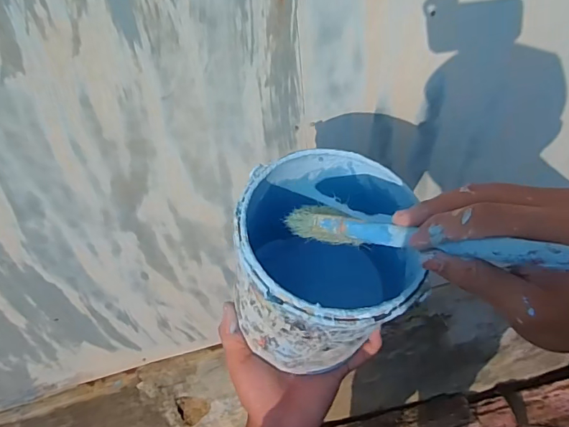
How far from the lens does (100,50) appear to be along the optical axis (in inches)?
17.08

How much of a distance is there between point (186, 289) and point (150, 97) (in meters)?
0.357

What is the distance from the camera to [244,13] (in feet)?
1.450

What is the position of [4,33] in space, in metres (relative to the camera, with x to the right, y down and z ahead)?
(-0.250, -0.161, 0.403)

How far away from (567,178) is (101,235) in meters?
0.760

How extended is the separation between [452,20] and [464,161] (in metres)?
0.236

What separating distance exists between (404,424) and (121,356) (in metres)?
0.902

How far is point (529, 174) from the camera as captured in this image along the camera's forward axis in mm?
737

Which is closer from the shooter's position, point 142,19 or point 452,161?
point 142,19

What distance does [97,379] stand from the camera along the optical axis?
2.861 ft

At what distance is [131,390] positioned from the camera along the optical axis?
0.903 m

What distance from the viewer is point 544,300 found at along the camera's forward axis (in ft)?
0.816

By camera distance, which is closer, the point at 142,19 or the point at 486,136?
the point at 142,19

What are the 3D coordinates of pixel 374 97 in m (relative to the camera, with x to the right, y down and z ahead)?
(0.111, -0.143, 0.553)

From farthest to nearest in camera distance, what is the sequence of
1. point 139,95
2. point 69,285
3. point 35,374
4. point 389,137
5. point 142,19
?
point 35,374
point 69,285
point 389,137
point 139,95
point 142,19

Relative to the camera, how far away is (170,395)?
3.161ft

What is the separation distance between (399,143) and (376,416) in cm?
103.0

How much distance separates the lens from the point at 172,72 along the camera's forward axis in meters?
0.466

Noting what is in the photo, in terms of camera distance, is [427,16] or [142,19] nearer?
[142,19]

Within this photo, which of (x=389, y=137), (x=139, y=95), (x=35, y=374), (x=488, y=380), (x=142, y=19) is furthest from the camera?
(x=488, y=380)

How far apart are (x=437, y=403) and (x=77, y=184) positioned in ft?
4.121

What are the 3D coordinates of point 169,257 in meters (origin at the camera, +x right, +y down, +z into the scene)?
(-0.170, 0.066, 0.674)

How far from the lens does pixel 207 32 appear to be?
0.447 meters
